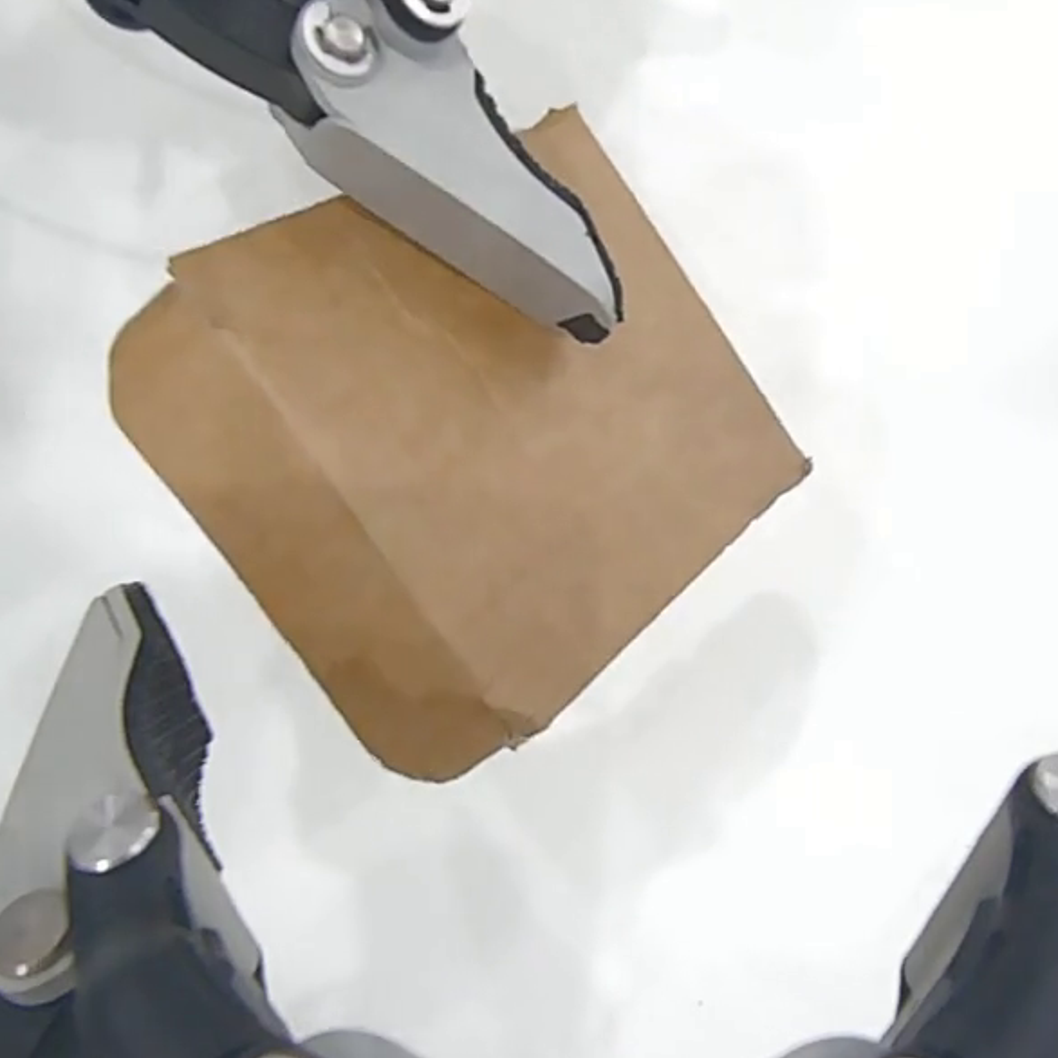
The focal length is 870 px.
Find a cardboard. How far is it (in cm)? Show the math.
Location: (448, 497)
Edges: (305, 214), (631, 640)
Apparent span = sqrt((631 - 305)**2 + (640 - 214)**2) = 536 px
Real span ~ 8.0 cm
Distance = focal length * real span / apparent span = 870 * 8.0 / 536 = 13.0 cm
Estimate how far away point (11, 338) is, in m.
0.23
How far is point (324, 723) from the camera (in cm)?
23.8
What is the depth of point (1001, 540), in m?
0.26
